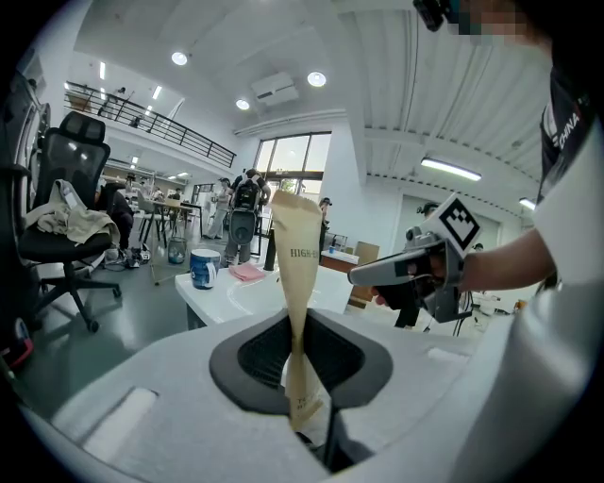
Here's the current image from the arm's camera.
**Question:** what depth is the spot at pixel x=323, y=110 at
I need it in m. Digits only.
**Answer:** 3.63

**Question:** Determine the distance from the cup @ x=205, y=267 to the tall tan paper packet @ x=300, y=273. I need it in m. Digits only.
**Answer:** 0.30

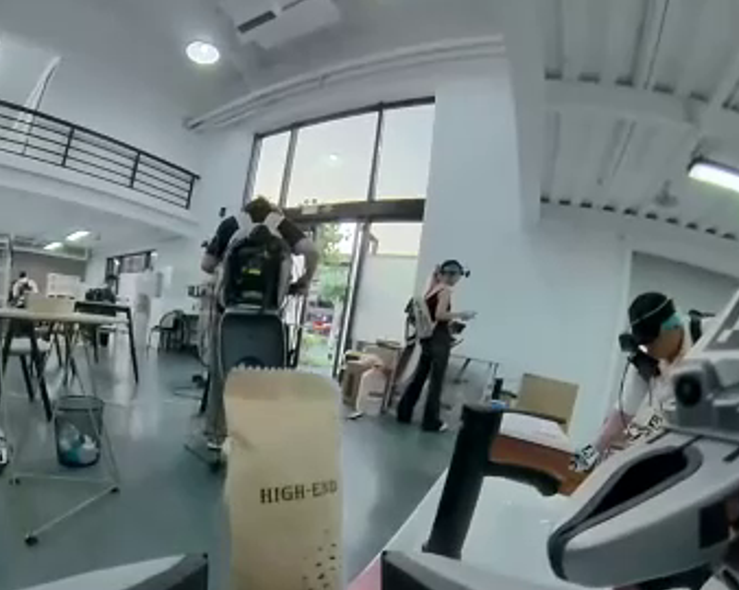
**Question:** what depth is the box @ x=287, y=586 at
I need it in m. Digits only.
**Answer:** 0.07

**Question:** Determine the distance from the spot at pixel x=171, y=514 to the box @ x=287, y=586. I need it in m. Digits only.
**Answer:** 1.17

